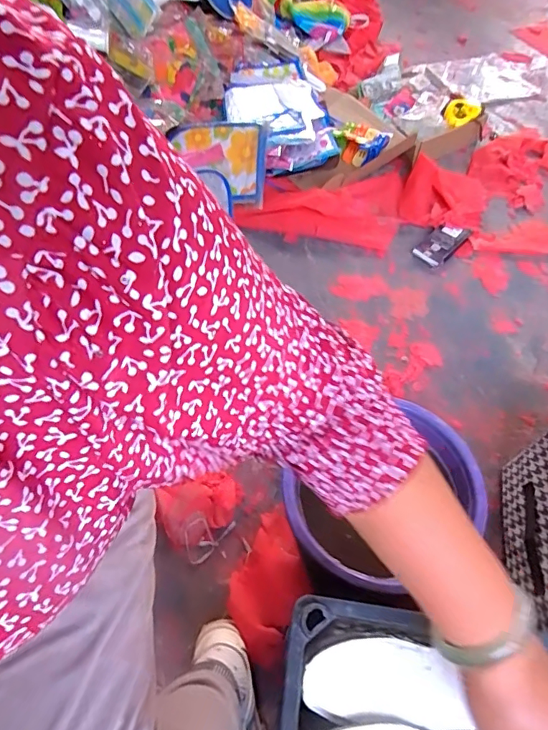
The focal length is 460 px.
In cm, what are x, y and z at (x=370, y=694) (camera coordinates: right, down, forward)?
(8.8, 30.0, 42.3)

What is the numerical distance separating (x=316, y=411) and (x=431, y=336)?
77.8 cm

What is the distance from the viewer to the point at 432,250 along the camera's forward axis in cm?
111.3

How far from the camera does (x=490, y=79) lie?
5.297ft

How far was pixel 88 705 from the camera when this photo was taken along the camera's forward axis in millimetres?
269

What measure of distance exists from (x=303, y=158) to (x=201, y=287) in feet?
3.908

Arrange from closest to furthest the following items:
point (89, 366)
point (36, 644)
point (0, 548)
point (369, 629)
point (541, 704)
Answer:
point (89, 366)
point (0, 548)
point (36, 644)
point (541, 704)
point (369, 629)

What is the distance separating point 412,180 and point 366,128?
23.9 cm

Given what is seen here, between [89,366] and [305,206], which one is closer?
[89,366]

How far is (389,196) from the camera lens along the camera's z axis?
1193 millimetres

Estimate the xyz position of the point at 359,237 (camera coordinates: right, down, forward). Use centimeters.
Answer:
(21.2, -31.5, 114.9)

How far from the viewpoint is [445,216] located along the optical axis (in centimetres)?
117.3

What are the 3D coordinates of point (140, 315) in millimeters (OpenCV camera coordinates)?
(-47, -18, 163)

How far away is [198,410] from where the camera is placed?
22.6 centimetres

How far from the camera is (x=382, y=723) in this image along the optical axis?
414mm

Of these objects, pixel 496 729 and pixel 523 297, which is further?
pixel 523 297

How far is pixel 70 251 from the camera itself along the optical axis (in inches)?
5.65

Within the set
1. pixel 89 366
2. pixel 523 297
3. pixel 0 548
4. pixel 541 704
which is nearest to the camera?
pixel 89 366

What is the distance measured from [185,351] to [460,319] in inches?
36.25

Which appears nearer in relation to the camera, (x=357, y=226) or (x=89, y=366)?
(x=89, y=366)

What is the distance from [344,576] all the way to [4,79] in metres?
0.629

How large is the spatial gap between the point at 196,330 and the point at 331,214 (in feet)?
3.555

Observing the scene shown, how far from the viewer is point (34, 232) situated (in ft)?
0.448
